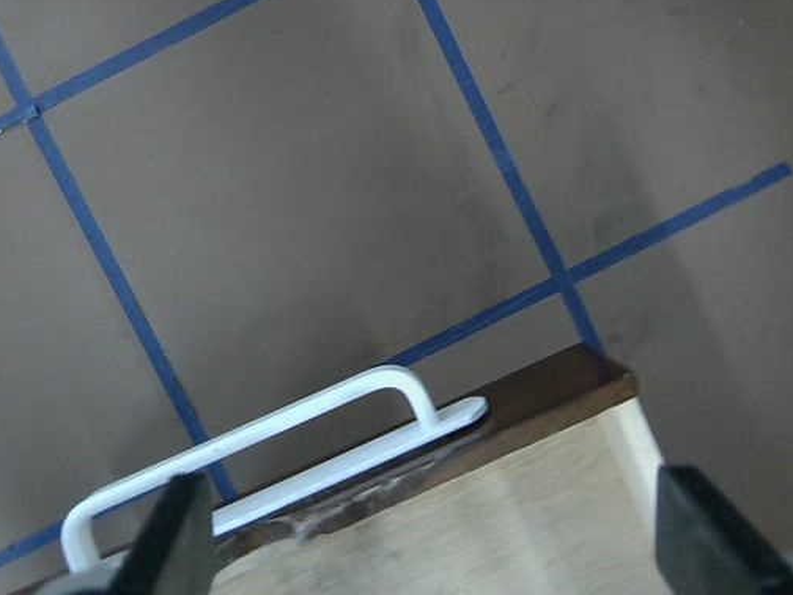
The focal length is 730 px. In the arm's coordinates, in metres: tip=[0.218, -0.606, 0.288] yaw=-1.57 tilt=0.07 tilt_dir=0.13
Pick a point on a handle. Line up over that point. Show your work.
Handle: at (431, 425)
Where the gripper would land: (400, 300)
Offset right in the image ≈ 0.009 m
Offset up in the image ≈ -0.031 m
Image right, in the arm's axes = (cos(yaw), sin(yaw)) = (cos(-1.57), sin(-1.57)) = (0.001, -1.000)
Image up, in the arm's axes = (-sin(yaw), cos(yaw)) = (1.000, 0.001)
Move = offset right × image right + offset up × image up = 0.009 × (0.001, -1.000) + (-0.031) × (1.000, 0.001) = (-0.031, -0.009) m
Target = tip + move = (0.218, -0.606) + (-0.031, -0.009) = (0.187, -0.615) m
Length of the move = √((-0.031)² + (-0.009)²) = 0.032 m
Lined up to begin with (within 0.02 m)? 0.032 ≥ 0.02, so no
